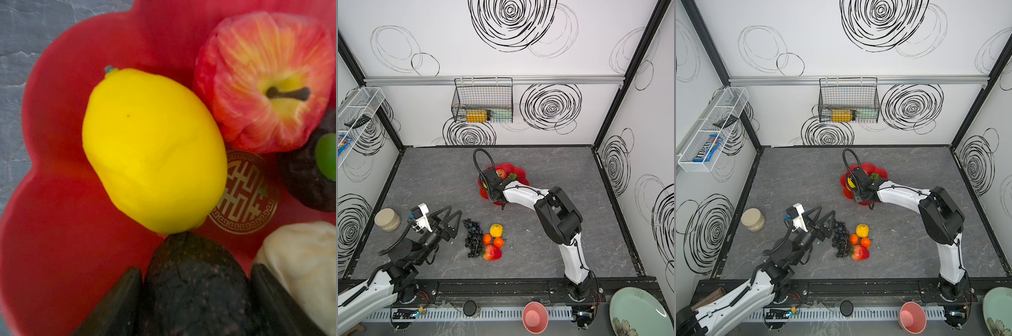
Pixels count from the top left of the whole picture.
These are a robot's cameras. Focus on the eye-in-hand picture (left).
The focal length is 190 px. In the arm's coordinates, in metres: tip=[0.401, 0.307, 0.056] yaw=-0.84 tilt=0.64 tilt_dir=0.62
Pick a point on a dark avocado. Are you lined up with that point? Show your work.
Dark avocado: at (194, 279)
Going straight down, the gripper lands at: (193, 274)
Gap right in the picture ~ -0.002 m
Gap up in the picture ~ 0.006 m, ignoring height (the point only appears below the landing spot because of the viewpoint)
Picture right, in the arm's axes = (cos(yaw), sin(yaw)) = (cos(-0.84), sin(-0.84)) = (0.667, -0.745)
Picture up, in the arm's axes = (-sin(yaw), cos(yaw)) = (0.745, 0.667)
Move = gap right * picture right + gap up * picture up = -0.002 * (0.667, -0.745) + 0.006 * (0.745, 0.667) = (0.003, 0.005) m
New position = tip + move = (0.401, 0.307) + (0.003, 0.005) = (0.404, 0.312) m
Distance to move = sqrt(0.003**2 + 0.005**2) = 0.006 m
Lined up (within 0.02 m)? 0.006 < 0.02, so yes
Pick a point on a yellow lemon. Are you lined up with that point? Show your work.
Yellow lemon: at (154, 151)
Going straight down, the gripper lands at: (193, 274)
Gap right in the picture ~ -0.019 m
Gap up in the picture ~ 0.053 m
Picture right, in the arm's axes = (cos(yaw), sin(yaw)) = (cos(-0.84), sin(-0.84)) = (0.667, -0.745)
Picture up, in the arm's axes = (-sin(yaw), cos(yaw)) = (0.745, 0.667)
Move = gap right * picture right + gap up * picture up = -0.019 * (0.667, -0.745) + 0.053 * (0.745, 0.667) = (0.027, 0.050) m
New position = tip + move = (0.401, 0.307) + (0.027, 0.050) = (0.428, 0.357) m
Distance to move = sqrt(0.027**2 + 0.050**2) = 0.057 m
Lined up (within 0.02 m)? 0.057 >= 0.02, so no
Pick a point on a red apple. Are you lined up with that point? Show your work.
Red apple: at (264, 84)
Going straight down, the gripper lands at: (193, 274)
Gap right in the picture ~ 0.027 m
Gap up in the picture ~ 0.078 m
Picture right, in the arm's axes = (cos(yaw), sin(yaw)) = (cos(-0.84), sin(-0.84)) = (0.667, -0.745)
Picture up, in the arm's axes = (-sin(yaw), cos(yaw)) = (0.745, 0.667)
Move = gap right * picture right + gap up * picture up = 0.027 * (0.667, -0.745) + 0.078 * (0.745, 0.667) = (0.076, 0.032) m
New position = tip + move = (0.401, 0.307) + (0.076, 0.032) = (0.477, 0.339) m
Distance to move = sqrt(0.076**2 + 0.032**2) = 0.082 m
Lined up (within 0.02 m)? 0.082 >= 0.02, so no
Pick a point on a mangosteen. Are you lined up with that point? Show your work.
Mangosteen: at (310, 180)
Going straight down, the gripper lands at: (193, 274)
Gap right in the picture ~ 0.066 m
Gap up in the picture ~ 0.044 m
Picture right, in the arm's axes = (cos(yaw), sin(yaw)) = (cos(-0.84), sin(-0.84)) = (0.667, -0.745)
Picture up, in the arm's axes = (-sin(yaw), cos(yaw)) = (0.745, 0.667)
Move = gap right * picture right + gap up * picture up = 0.066 * (0.667, -0.745) + 0.044 * (0.745, 0.667) = (0.077, -0.020) m
New position = tip + move = (0.401, 0.307) + (0.077, -0.020) = (0.478, 0.287) m
Distance to move = sqrt(0.077**2 + (-0.020)**2) = 0.080 m
Lined up (within 0.02 m)? 0.080 >= 0.02, so no
